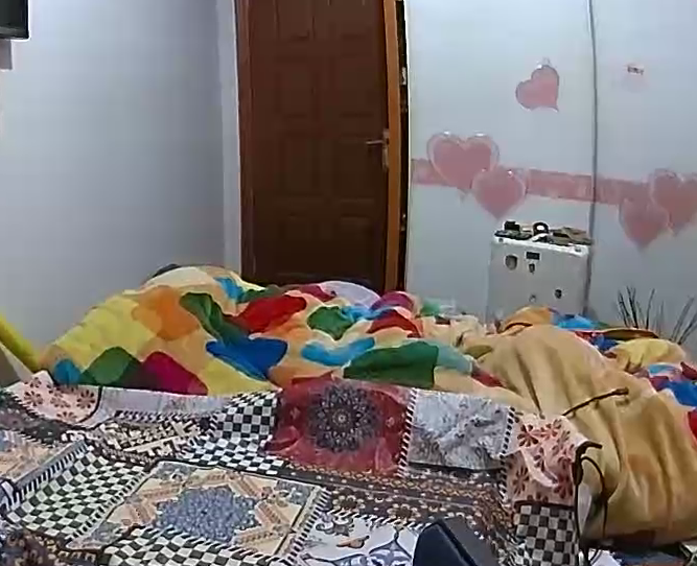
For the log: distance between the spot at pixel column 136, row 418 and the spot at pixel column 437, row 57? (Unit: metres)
Just about 1.984 m.
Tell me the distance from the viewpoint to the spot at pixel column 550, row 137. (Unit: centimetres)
About 248.2 cm.
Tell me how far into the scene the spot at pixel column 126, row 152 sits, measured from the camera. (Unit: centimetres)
244.2 cm or so.
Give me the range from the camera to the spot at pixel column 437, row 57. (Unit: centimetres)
Roughly 250.4 cm from the viewpoint.
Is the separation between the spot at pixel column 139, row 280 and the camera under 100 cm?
No.
